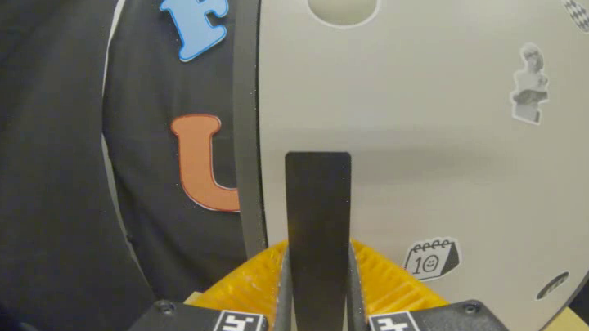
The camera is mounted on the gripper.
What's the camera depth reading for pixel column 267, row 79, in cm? 14.6 cm
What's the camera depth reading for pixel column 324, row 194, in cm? 12.5 cm
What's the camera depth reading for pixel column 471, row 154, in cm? 13.9 cm
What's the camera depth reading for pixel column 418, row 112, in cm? 13.9 cm
